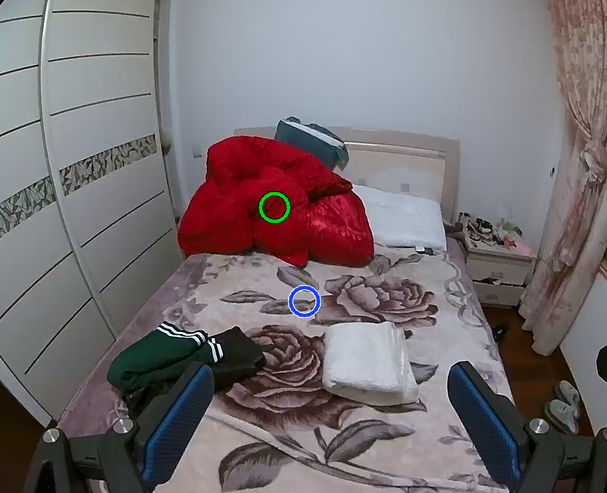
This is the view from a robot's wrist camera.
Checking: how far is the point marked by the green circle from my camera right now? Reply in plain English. 5.0 feet or so.
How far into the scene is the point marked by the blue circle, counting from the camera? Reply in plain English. Depth: 4.1 feet.
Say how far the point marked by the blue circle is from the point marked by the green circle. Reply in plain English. 1.8 feet
